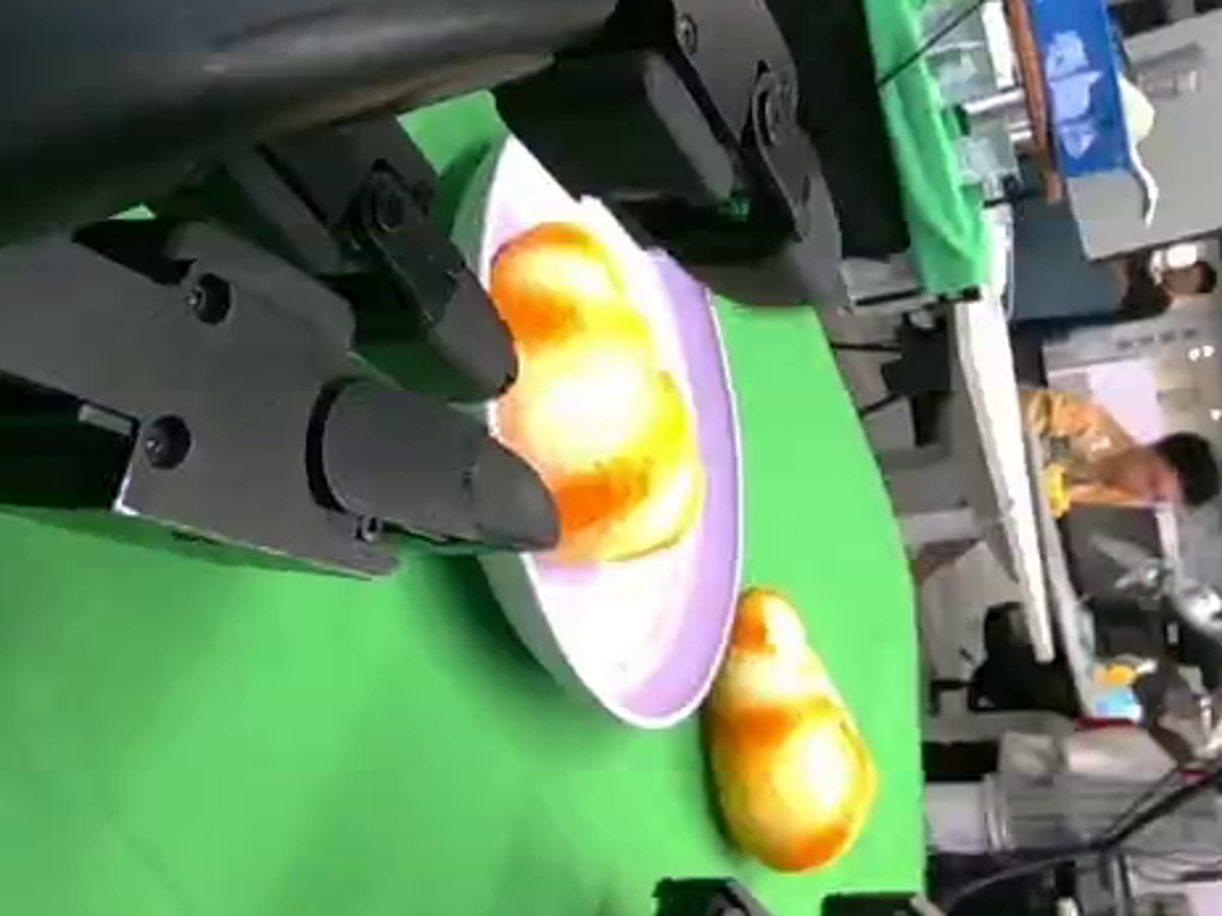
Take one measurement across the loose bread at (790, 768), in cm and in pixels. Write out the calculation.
Real size ≈ 10.3 cm
Edge pixels: (751, 590), (813, 868)
Apparent size = √((813 - 751)² + (868 - 590)²) = 285 px
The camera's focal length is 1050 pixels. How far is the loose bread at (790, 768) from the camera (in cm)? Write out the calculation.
Distance from the camera = focal length × real size / apparent size = 1050 × 10.3 / 285 = 37.9 cm
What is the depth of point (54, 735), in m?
0.158
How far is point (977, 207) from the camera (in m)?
1.103
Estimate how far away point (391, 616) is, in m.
0.238
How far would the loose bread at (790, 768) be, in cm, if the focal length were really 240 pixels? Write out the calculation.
Distance from the camera = focal length × real size / apparent size = 240 × 10.3 / 285 = 8.7 cm
